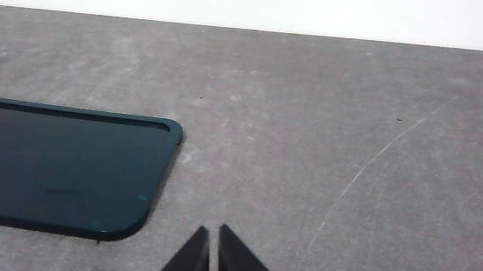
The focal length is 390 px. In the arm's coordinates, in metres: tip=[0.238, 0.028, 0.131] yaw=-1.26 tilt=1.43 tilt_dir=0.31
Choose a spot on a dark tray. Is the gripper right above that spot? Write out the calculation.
Dark tray: pixel (40, 164)
Going straight down, the gripper lands: below the image
Gap right in the image ≈ -0.146 m
Gap up in the image ≈ 0.192 m
Image right, in the arm's axes = (cos(yaw), sin(yaw)) = (cos(-1.26), sin(-1.26)) = (0.306, -0.952)
Image up, in the arm's axes = (-sin(yaw), cos(yaw)) = (0.952, 0.306)
Move = gap right × image right + gap up × image up = -0.146 × (0.306, -0.952) + 0.192 × (0.952, 0.306) = (0.138, 0.198) m
New position = tip + move = (0.238, 0.028) + (0.138, 0.198) = (0.376, 0.226) m
Length of the move = √(0.138² + 0.198²) = 0.241 m
Lined up (within 0.02 m)? 0.241 ≥ 0.02, so no
